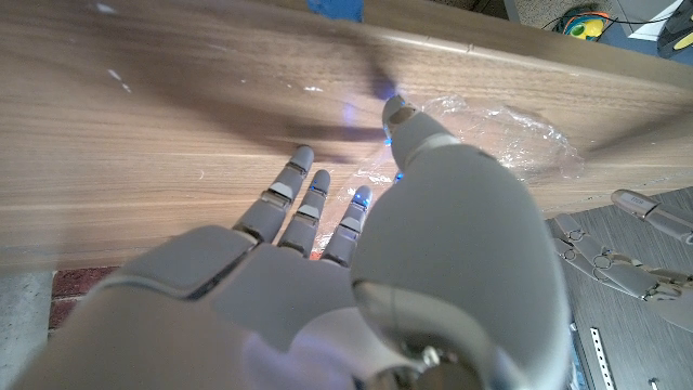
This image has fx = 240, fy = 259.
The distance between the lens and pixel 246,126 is 147 mm.
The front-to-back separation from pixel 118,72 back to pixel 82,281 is 509 mm.
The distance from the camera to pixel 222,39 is 96 mm.
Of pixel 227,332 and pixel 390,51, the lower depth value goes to pixel 227,332.
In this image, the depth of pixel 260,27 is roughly 93 mm.
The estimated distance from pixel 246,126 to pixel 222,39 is 56 mm.
